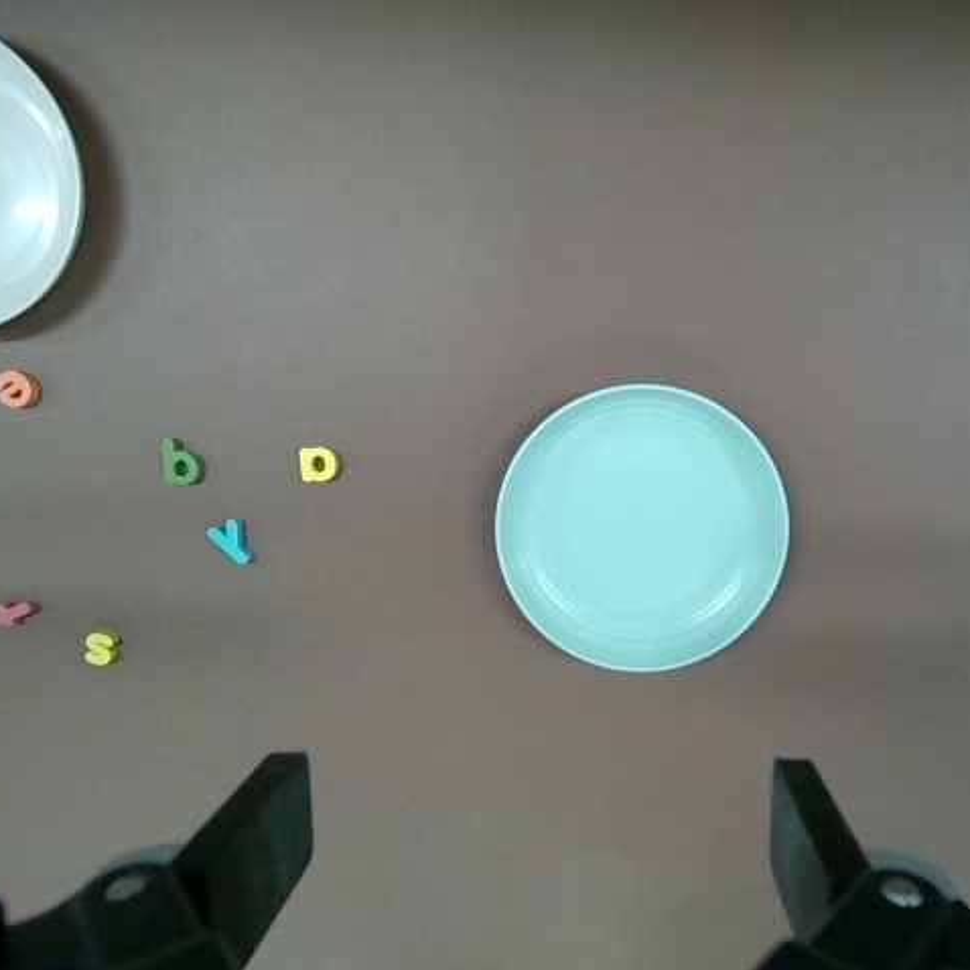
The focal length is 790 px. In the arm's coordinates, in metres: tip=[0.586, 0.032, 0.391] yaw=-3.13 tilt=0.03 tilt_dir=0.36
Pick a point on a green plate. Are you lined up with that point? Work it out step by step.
Green plate: at (642, 528)
Going straight down, the gripper lands at: (596, 505)
Gap right in the picture ~ 0.032 m
Gap up in the picture ~ -0.017 m
Picture right, in the arm's axes = (cos(yaw), sin(yaw)) = (cos(-3.13), sin(-3.13)) = (-1.000, -0.012)
Picture up, in the arm's axes = (-sin(yaw), cos(yaw)) = (0.012, -1.000)
Move = gap right * picture right + gap up * picture up = 0.032 * (-1.000, -0.012) + (-0.017) * (0.012, -1.000) = (-0.032, 0.017) m
Target = tip + move = (0.586, 0.032) + (-0.032, 0.017) = (0.554, 0.049) m
Distance to move = sqrt((-0.032)**2 + 0.017**2) = 0.036 m
Lined up (within 0.02 m)? 0.036 >= 0.02, so no
